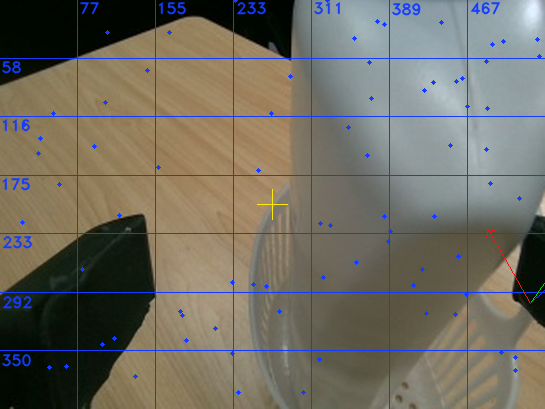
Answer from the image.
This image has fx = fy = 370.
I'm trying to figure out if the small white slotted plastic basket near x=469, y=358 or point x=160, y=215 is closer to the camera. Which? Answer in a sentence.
Between point x=160, y=215 and the small white slotted plastic basket near x=469, y=358, the nearer to the camera turns out to be the small white slotted plastic basket near x=469, y=358.
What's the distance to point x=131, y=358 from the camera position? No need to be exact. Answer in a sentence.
Point x=131, y=358 is at a depth of 0.23 m.
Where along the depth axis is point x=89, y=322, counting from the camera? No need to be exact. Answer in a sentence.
Point x=89, y=322 appears at a camera distance of 0.07 m.
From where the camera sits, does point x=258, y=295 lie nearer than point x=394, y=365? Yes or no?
No
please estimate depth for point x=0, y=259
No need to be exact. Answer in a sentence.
Point x=0, y=259 sits 0.28 m from the camera.
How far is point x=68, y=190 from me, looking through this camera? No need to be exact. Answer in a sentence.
Point x=68, y=190 has a depth from the camera of 0.33 m.
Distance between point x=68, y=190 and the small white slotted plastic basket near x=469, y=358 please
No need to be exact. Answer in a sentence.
The vector from point x=68, y=190 to the small white slotted plastic basket near x=469, y=358 has a length of 0.32 m.
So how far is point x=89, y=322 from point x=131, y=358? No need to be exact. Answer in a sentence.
Measured in 3D, the distance from point x=89, y=322 to point x=131, y=358 is 0.19 m.
